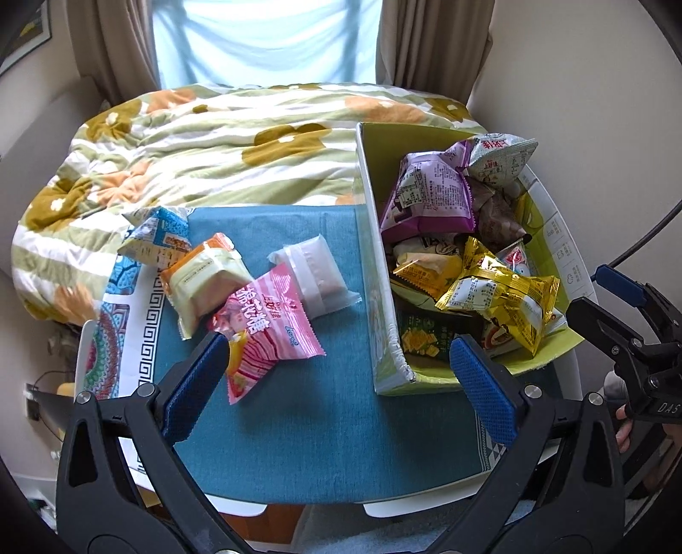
Which of these two is further from the camera: the tabletop at 299,426, the box at 386,324? the tabletop
Nearer to camera: point 481,101, or the pink pack at 264,337? the pink pack at 264,337
Roughly how much farther back than point 287,256 is point 294,194? [mm] 347 millimeters
Give me the depth of point 462,300. [mm] 227 millimeters
Distance, the tabletop at 299,426 to point 481,101? [mm] 1536 millimeters
What's the depth to point 345,237? [mm] 381 millimeters
point 431,108 further from lens than point 278,250
(Y/N) Y
